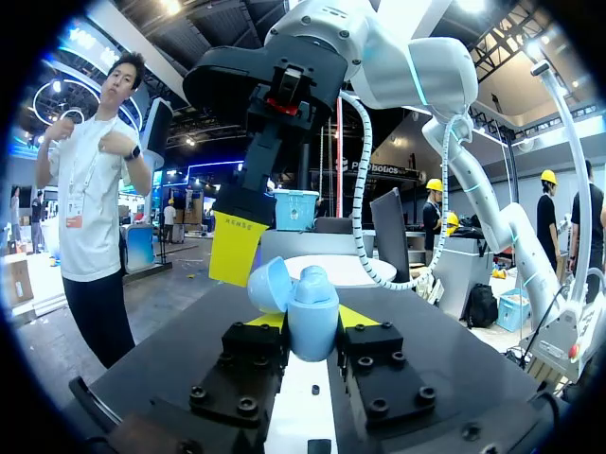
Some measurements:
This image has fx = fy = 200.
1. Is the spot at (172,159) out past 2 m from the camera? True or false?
true
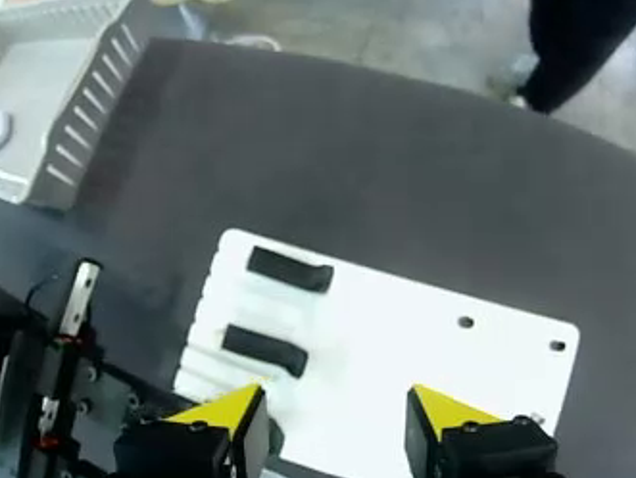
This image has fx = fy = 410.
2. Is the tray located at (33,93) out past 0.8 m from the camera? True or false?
false
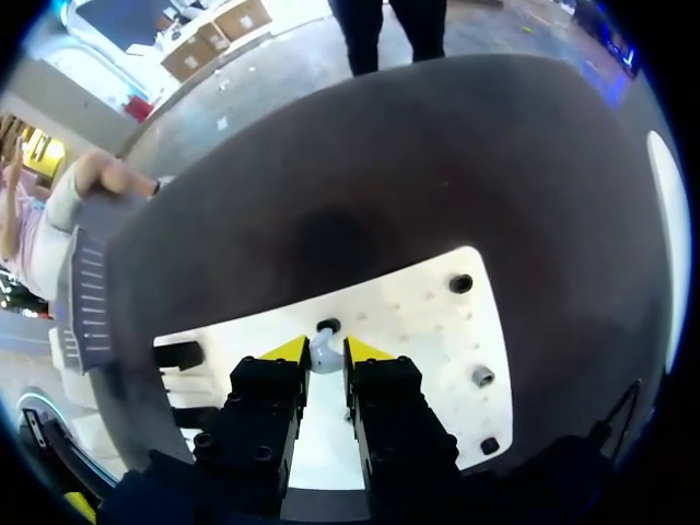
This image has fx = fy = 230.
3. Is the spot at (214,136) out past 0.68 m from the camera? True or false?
true
